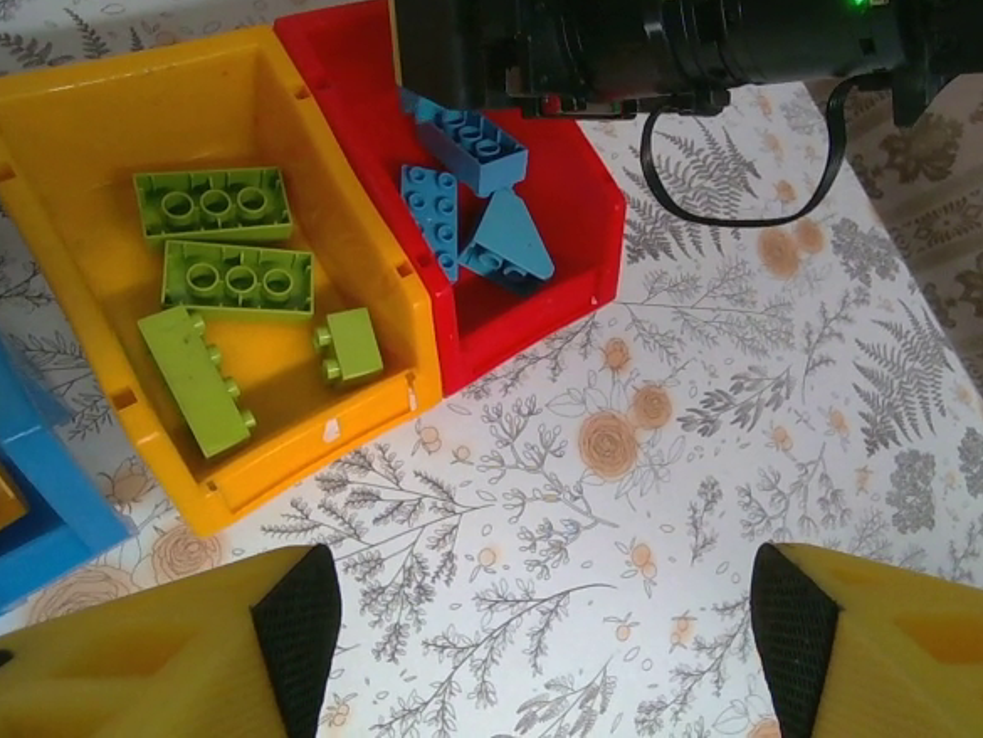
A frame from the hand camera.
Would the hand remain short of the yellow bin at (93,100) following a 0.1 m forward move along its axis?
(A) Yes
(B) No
A
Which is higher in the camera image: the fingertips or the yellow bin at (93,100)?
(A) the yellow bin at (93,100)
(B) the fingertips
A
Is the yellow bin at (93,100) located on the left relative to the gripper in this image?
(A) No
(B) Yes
B
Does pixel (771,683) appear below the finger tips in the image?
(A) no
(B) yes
B
